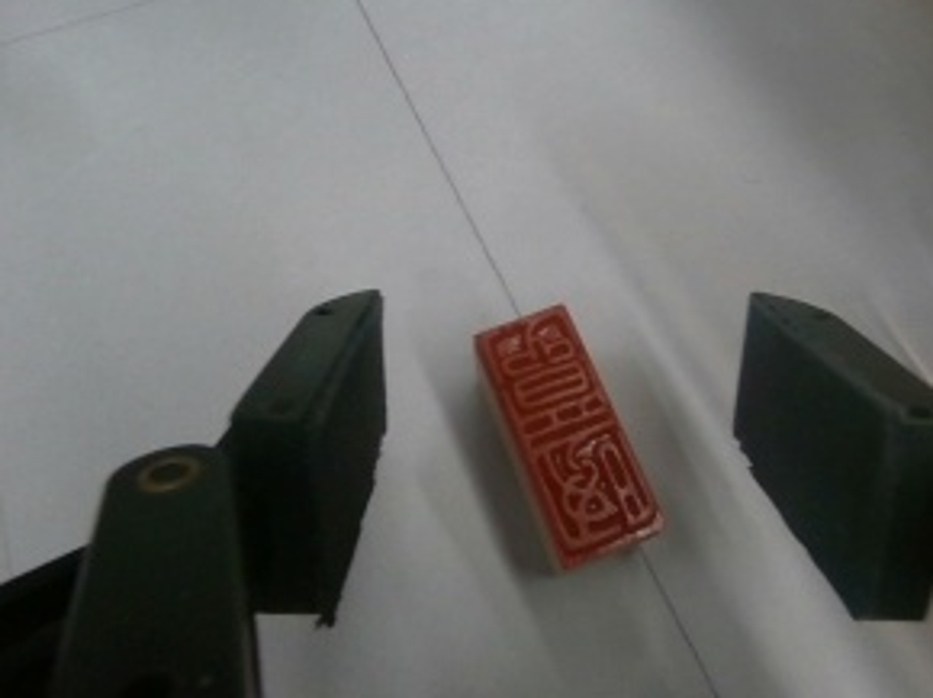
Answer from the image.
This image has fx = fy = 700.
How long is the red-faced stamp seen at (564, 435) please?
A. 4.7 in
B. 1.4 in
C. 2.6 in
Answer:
B.
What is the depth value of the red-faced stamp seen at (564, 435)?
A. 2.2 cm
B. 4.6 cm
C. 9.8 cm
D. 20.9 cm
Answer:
C.
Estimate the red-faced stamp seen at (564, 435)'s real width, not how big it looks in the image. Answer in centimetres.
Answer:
1.6 cm.
